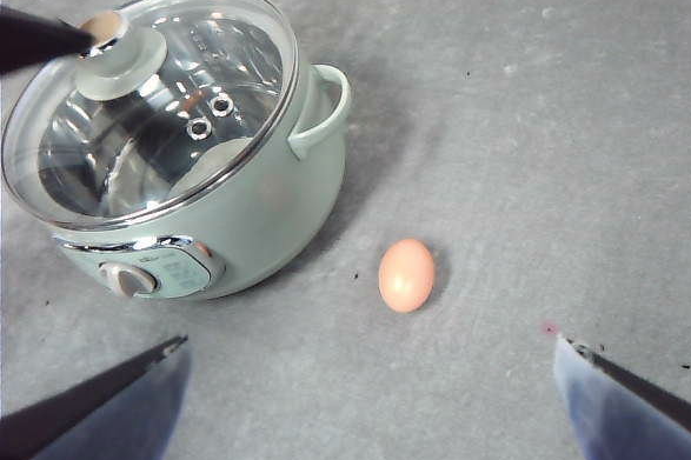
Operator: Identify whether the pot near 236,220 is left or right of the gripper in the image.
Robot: left
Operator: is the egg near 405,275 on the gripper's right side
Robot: yes
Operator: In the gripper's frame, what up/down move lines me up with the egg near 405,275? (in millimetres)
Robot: down: 88 millimetres
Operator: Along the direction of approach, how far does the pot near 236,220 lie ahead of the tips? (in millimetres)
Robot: 236 millimetres
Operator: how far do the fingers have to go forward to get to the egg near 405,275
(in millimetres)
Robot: 242 millimetres
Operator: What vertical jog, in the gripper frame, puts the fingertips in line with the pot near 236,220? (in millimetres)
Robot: down: 43 millimetres
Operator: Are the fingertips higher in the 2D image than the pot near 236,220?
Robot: no
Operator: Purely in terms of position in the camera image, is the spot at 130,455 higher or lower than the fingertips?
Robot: lower
